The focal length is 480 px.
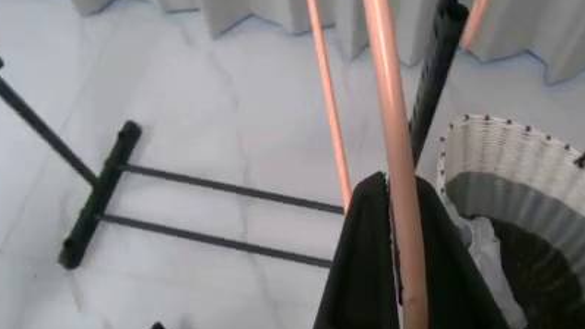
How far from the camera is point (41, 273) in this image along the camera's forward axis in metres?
1.17

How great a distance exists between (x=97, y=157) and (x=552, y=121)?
124.7cm

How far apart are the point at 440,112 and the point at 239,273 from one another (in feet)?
2.28

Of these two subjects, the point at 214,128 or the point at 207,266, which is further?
the point at 214,128

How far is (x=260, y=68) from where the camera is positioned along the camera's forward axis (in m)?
1.42

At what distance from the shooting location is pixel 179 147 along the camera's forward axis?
4.320 feet

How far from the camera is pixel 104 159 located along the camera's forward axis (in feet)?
4.31

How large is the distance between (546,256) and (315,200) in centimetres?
56.0

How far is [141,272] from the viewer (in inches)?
45.37

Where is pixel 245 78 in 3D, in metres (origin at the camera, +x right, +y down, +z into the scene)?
(-0.131, -0.244, 1.410)

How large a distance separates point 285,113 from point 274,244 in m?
0.38

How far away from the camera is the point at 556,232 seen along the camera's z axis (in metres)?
0.88

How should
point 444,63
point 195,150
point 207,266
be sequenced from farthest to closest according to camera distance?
point 195,150 → point 207,266 → point 444,63

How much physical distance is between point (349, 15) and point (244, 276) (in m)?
0.75

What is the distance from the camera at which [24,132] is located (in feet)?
4.50

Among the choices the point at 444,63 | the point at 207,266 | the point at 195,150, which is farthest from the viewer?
the point at 195,150

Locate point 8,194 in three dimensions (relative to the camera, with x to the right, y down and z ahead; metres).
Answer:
(-0.718, 0.080, 1.282)

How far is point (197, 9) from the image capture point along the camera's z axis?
1.54 m

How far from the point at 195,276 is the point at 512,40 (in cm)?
106.4

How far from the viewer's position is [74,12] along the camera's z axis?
5.162 feet

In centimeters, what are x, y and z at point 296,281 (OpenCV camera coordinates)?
(1.1, 27.6, 111.1)

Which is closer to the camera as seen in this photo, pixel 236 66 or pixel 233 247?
pixel 233 247

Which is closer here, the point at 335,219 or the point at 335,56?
the point at 335,219
